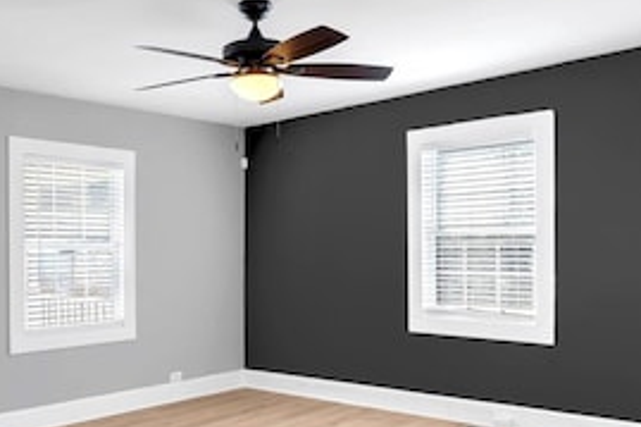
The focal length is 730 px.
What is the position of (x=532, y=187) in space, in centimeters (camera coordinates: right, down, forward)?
(150, -18, 546)

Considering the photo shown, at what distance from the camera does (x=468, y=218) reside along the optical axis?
5.78 metres

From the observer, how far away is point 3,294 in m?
5.11

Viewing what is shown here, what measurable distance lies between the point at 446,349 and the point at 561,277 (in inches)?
41.5

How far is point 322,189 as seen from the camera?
21.6 feet

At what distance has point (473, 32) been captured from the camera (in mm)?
4382

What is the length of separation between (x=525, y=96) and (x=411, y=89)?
86cm

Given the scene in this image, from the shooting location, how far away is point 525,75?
547 cm

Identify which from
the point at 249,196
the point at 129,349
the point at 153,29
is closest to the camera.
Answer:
the point at 153,29

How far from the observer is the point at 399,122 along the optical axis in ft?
20.1

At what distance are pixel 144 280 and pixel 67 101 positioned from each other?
5.34 feet

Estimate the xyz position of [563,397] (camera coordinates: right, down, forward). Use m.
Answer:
(1.65, 1.28, 5.19)

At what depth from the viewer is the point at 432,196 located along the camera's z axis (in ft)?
19.6

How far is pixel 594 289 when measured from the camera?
5115 millimetres

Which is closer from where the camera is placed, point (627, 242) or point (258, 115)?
point (627, 242)

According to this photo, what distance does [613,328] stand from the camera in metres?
5.02

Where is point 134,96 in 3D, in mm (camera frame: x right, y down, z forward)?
(-1487, -921, 5657)

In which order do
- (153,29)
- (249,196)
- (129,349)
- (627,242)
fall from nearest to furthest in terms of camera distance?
(153,29) < (627,242) < (129,349) < (249,196)

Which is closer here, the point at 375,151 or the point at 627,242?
the point at 627,242

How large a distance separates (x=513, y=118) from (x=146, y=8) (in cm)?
292

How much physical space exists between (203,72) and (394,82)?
4.81ft

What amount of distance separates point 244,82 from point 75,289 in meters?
2.88
